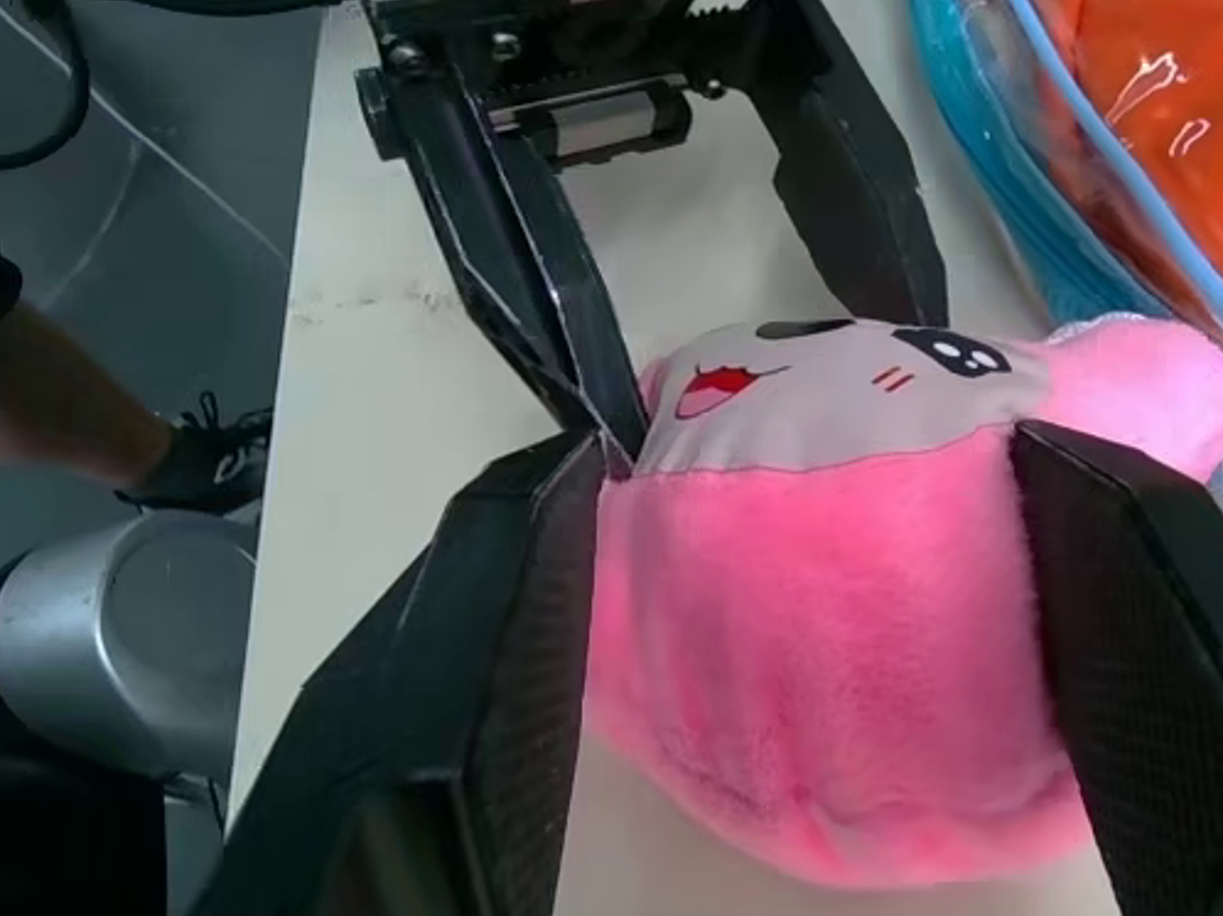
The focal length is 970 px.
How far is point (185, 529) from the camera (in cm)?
35.9
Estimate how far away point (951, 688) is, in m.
0.09
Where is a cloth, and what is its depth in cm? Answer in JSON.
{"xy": [814, 666], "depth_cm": 9.1}
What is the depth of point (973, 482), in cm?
9.3
